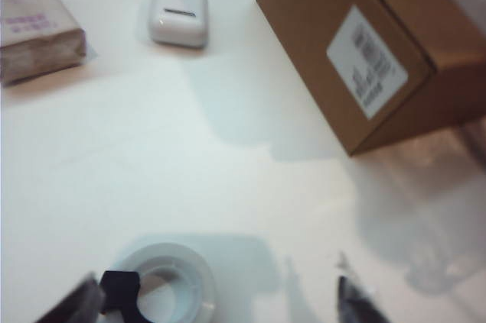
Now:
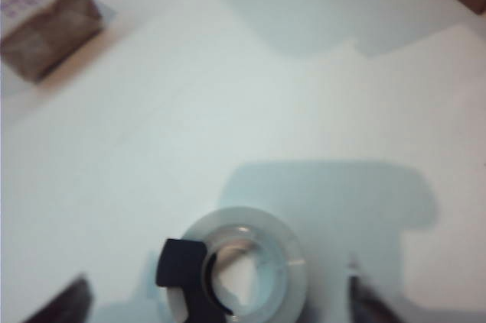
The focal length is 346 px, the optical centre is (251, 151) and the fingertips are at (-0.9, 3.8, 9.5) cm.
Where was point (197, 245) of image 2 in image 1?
[132, 274]
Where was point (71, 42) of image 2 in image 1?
[52, 66]
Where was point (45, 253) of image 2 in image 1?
out of view
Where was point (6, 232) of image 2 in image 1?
out of view
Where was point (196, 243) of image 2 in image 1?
[131, 273]
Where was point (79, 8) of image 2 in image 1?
[72, 45]
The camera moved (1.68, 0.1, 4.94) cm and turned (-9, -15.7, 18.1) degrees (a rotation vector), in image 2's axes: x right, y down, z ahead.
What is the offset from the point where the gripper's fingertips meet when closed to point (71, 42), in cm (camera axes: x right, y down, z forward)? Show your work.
Same point in image 1: (52, 66)
Lens distortion: small
Corrected for the turn = (52, 66) rotated by (9, 15.7, -18.1) degrees = (135, 68)
Shift in x = 135 - 71 = 64 px
Pixels from centre = 135 - 251 = -116 px
Depth = (focal length · move right - pixels from centre · move ahead) / shift = (346 · 1.68 - (-116) · 4.94) / 64 = (581.28 - (-573.04)) / 64 = 1154.32 / 64 = 18.0 cm
Right of the camera = (x - centre x) · depth / focal length = (71 - 251) · 18.0 / 346 = -9.4 cm
Down from the camera = (y - centre y) · depth / focal length = (42 - 151) · 18.0 / 346 = -5.7 cm
From the fingertips = (right, down, depth) - fingertips = (-9.4, -5.7, 18.0) - (-0.9, 3.8, 9.5) = (-8.5, -9.5, 8.5) cm
Between the fingers? no
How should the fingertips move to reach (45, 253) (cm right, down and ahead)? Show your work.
Same point in image 1: out of view, so can't triangulate
Depth by eye ≈ 14.4 cm
Right of the camera = (x - centre x) · depth / focal length = (45 - 251) · 14.4 / 346 = -8.6 cm
Down from the camera = (y - centre y) · depth / focal length = (253 - 151) · 14.4 / 346 = 4.2 cm
From the fingertips = (right, down, depth) - fingertips = (-8.6, 4.2, 14.4) - (-0.9, 3.8, 9.5) = (-7.7, 0.4, 4.9) cm
Between the fingers? no
